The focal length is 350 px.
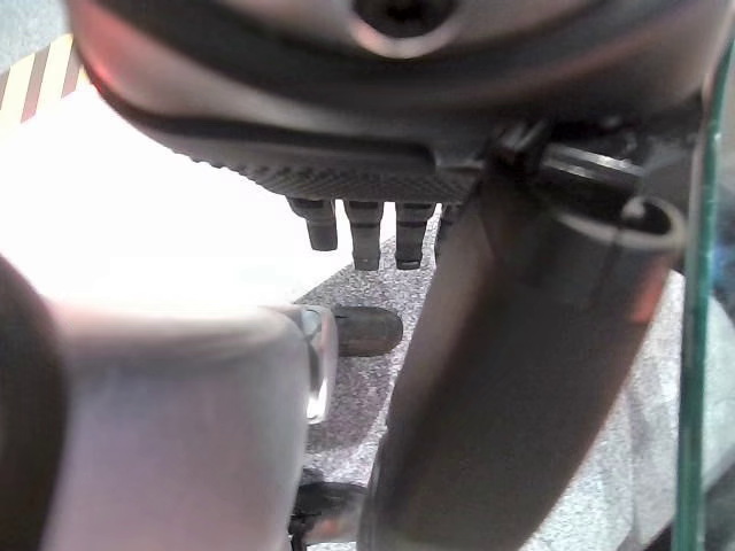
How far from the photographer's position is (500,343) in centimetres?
8.0

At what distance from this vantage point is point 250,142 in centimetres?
6.7

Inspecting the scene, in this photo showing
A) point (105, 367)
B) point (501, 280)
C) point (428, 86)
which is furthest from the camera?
point (105, 367)

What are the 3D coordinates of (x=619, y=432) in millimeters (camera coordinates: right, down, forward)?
(371, 225, 549)

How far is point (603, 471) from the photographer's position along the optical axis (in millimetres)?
535

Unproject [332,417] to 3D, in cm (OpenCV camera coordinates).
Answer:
(-7.4, 17.9, 48.8)

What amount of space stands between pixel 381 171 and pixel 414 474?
0.266 ft

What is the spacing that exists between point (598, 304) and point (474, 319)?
0.028 metres

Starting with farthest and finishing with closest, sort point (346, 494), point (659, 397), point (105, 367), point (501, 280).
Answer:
1. point (659, 397)
2. point (346, 494)
3. point (105, 367)
4. point (501, 280)

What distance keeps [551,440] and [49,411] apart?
0.146m

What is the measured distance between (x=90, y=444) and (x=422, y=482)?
110mm

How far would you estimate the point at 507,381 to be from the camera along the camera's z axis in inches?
3.18

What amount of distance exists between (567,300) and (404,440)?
63 millimetres

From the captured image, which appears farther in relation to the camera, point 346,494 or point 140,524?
point 346,494

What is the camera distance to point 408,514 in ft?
0.337

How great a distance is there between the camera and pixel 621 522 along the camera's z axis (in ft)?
1.746

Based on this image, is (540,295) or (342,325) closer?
(540,295)

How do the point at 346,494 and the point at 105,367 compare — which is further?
the point at 346,494

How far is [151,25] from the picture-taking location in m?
0.048

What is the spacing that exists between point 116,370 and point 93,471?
0.110 feet

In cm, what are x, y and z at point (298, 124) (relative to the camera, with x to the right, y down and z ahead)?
(-1.5, -2.8, 5.9)

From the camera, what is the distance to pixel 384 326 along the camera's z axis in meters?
0.494

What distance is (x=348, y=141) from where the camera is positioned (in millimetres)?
60
